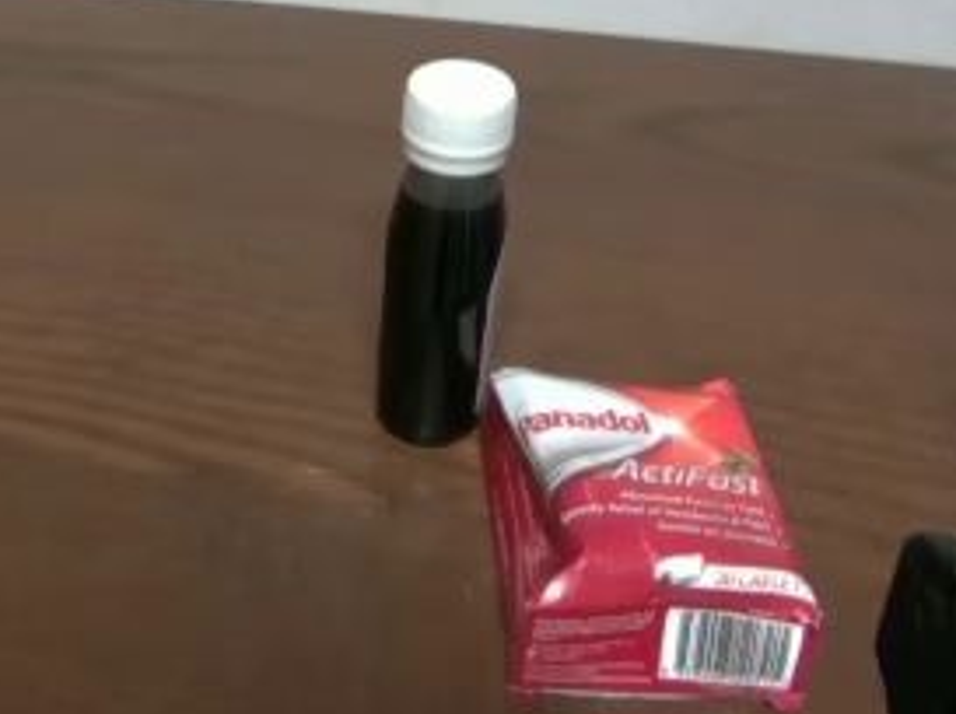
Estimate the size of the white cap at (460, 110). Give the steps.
Actual size ≈ 3.1 cm
Edges: (460, 61), (460, 173)
Apparent size = 173 - 61 = 112 px
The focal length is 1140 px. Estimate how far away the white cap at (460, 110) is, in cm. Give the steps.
Distance from the camera = focal length * actual size / apparent size = 1140 * 3.1 / 112 = 31.6 cm
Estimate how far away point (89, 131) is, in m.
0.510
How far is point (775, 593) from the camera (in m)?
0.261
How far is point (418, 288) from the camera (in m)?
0.321
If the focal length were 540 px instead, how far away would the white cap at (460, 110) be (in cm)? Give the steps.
Distance from the camera = focal length * actual size / apparent size = 540 * 3.1 / 112 = 14.9 cm
